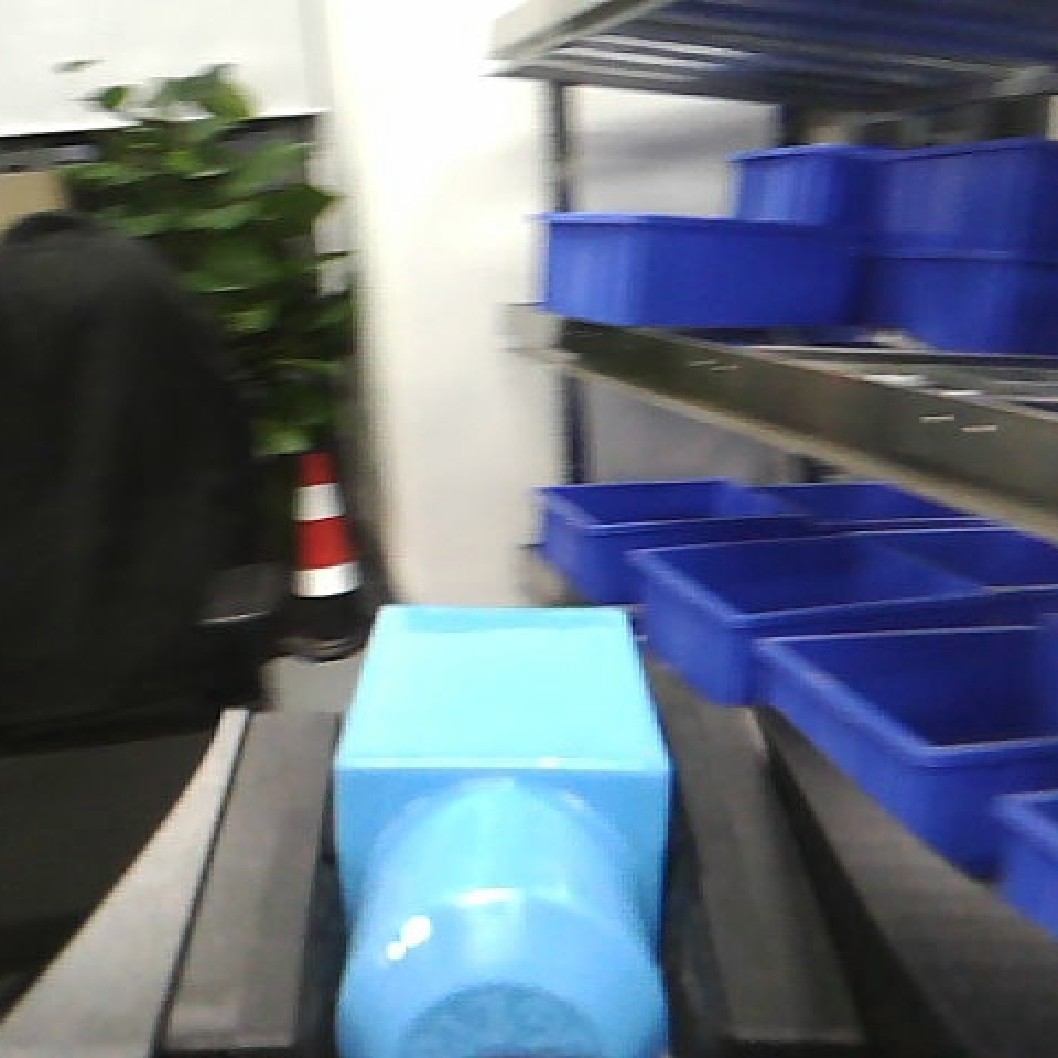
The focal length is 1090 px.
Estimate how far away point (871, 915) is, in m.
0.076
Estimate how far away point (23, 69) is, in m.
3.257
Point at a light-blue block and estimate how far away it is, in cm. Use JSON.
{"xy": [532, 695], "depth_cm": 10.3}
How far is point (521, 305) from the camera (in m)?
2.094
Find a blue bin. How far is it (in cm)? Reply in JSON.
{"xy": [959, 717], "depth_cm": 155.0}
